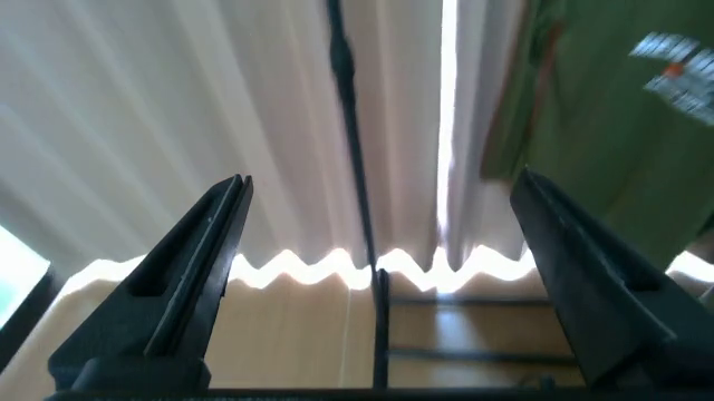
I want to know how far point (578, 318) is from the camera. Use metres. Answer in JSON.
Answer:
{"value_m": 0.115}
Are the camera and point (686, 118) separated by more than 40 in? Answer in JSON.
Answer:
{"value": false}
